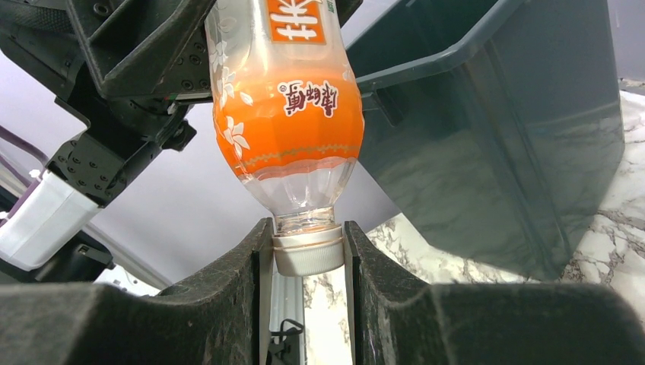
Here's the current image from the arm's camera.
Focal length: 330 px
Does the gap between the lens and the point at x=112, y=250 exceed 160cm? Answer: no
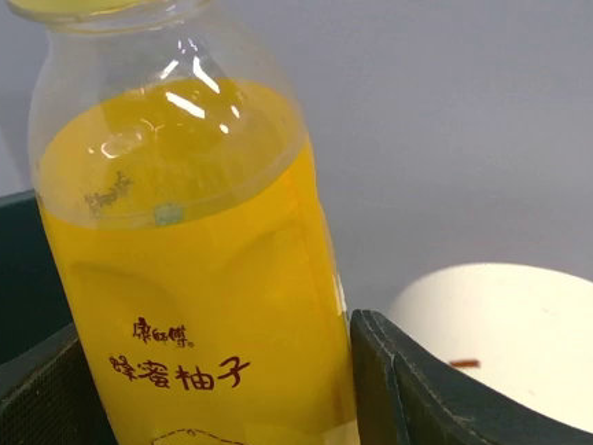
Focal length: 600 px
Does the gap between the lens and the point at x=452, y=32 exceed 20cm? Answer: yes
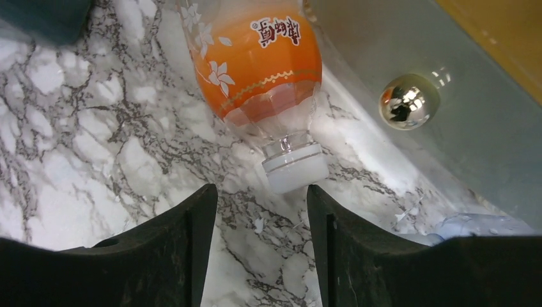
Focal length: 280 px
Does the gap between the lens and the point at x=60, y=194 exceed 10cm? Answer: yes
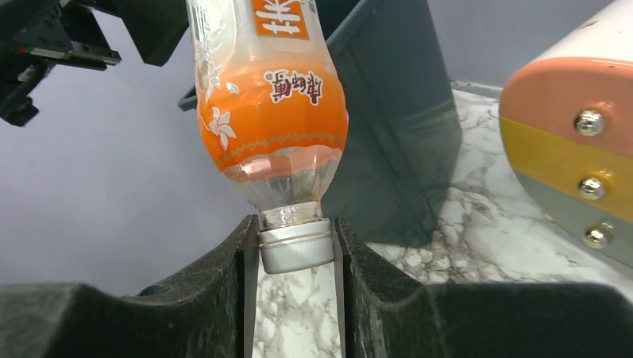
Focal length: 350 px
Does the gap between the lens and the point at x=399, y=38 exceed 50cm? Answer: no
